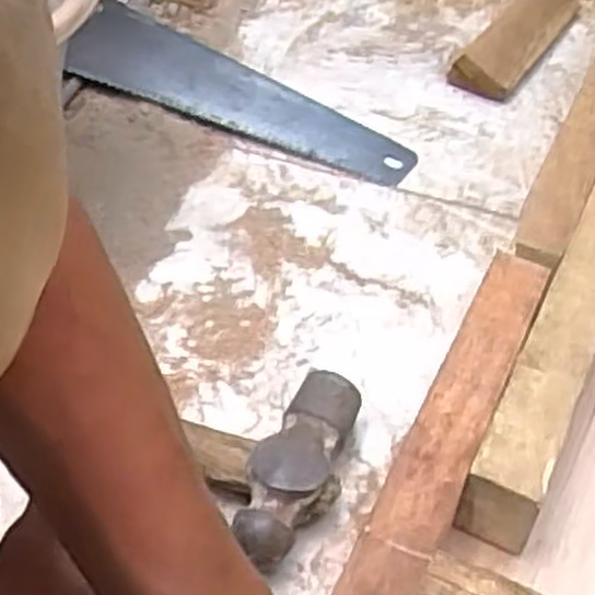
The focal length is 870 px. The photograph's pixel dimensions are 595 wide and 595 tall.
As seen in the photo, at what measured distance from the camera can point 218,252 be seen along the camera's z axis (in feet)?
2.095

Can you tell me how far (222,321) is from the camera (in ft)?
1.956

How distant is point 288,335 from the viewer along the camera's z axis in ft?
1.936

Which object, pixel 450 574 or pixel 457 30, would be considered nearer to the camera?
pixel 450 574

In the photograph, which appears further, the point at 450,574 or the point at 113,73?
the point at 113,73

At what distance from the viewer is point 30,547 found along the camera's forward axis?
37.2cm

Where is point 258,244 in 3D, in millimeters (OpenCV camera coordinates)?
(-29, -40, 644)

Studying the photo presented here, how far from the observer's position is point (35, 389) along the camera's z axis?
0.876 ft

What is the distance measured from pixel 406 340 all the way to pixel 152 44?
1.287ft

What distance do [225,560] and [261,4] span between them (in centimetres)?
69.0

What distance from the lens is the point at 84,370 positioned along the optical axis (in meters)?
0.276

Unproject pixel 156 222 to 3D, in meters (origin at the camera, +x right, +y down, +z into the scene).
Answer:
(-0.106, -0.057, 0.654)

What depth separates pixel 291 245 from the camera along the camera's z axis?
2.108 feet

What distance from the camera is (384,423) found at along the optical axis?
1.775 ft

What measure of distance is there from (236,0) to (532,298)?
1.688 ft

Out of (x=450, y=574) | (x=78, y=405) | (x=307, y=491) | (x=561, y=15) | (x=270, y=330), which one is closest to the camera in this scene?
(x=78, y=405)

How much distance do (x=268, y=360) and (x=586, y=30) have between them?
0.519m

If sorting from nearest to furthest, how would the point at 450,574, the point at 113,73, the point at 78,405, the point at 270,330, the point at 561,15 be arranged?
the point at 78,405 → the point at 450,574 → the point at 270,330 → the point at 113,73 → the point at 561,15

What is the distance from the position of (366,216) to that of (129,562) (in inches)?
16.89

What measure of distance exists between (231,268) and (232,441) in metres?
0.162

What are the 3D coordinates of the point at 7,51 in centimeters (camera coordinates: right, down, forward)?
(-5.2, -4.4, 15.4)

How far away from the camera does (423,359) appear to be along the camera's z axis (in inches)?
22.46
